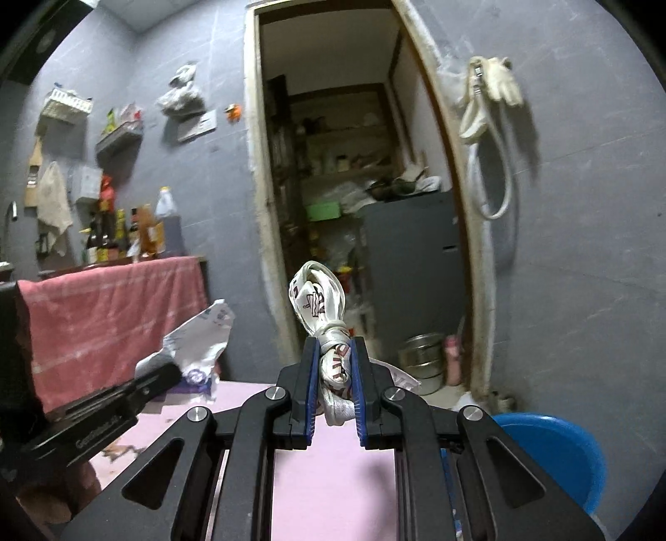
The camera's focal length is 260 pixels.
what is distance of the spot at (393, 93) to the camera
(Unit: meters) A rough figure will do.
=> Approximately 1.71 m.
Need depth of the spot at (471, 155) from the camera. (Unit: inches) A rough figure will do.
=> Roughly 24 in from the viewpoint.
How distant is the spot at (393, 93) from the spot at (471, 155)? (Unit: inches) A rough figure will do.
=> Roughly 65 in.
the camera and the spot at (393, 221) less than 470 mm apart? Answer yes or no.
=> No
